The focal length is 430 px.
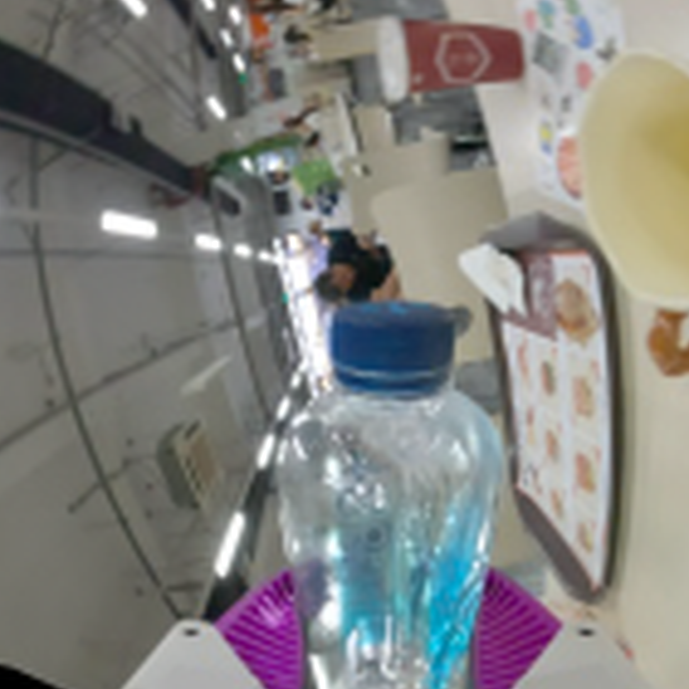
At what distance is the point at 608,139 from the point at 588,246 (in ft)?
0.590

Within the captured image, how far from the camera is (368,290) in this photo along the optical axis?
250.9 centimetres

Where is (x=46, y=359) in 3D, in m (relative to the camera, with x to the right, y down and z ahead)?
(-2.623, 0.016, 3.037)

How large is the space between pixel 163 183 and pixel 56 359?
302.1cm

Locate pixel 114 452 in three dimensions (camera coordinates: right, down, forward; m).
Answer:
(-2.336, 0.977, 3.733)

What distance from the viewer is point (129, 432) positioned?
405.6 centimetres

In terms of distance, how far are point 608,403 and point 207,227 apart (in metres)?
7.540

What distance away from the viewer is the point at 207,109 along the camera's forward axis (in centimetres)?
634.3

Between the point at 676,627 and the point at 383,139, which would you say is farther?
the point at 383,139

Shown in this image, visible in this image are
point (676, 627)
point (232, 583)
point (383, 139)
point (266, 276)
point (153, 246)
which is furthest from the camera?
point (266, 276)

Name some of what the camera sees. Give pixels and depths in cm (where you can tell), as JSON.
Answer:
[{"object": "pale yellow cup", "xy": [671, 173], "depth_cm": 13.1}, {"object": "clear plastic water bottle", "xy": [383, 535]}, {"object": "red-labelled can", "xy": [452, 56], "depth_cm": 30.1}, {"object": "blue cap", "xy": [388, 344]}]

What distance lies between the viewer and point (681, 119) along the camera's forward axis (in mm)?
108

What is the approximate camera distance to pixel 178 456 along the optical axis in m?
3.869

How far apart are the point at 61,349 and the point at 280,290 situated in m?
5.191

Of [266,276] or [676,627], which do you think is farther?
[266,276]

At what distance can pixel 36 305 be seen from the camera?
2974 millimetres

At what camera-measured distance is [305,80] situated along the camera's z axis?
539.7cm

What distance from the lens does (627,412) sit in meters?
0.292
